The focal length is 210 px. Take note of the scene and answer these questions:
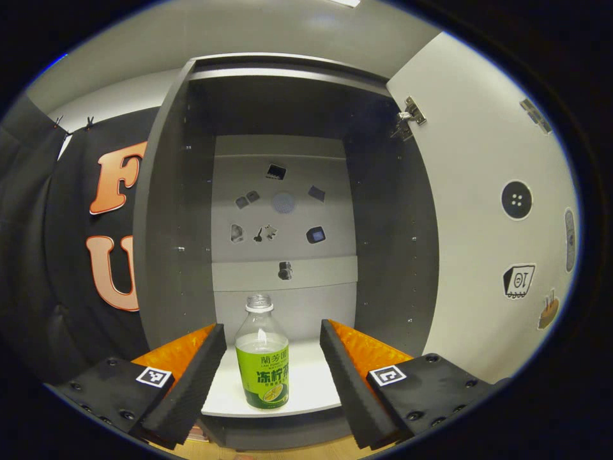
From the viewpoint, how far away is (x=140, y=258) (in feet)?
0.466

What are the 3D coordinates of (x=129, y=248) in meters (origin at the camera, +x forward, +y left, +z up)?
(0.508, 0.602, -0.071)

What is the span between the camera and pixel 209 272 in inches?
15.79

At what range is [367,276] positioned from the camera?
0.470m

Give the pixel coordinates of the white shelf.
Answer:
[312,389]

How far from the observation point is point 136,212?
0.145 metres

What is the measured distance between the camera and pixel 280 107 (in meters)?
0.354

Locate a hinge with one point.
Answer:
(407, 117)

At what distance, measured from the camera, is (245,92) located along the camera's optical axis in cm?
28.1

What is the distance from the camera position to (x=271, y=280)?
18.15 inches

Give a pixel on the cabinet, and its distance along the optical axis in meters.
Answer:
[165,211], 0.195 meters

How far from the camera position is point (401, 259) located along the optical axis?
0.357m

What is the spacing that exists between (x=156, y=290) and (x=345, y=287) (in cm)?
44.1

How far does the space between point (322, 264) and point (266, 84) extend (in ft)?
1.501

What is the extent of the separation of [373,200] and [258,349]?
40.2cm

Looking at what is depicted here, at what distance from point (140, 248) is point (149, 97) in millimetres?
1080

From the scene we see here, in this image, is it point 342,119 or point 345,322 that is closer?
point 342,119

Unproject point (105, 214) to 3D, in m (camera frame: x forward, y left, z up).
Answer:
(0.487, 0.746, 0.074)

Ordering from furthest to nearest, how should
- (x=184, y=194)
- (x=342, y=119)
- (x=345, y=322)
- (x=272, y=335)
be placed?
(x=345, y=322)
(x=342, y=119)
(x=184, y=194)
(x=272, y=335)

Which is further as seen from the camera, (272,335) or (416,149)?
(416,149)
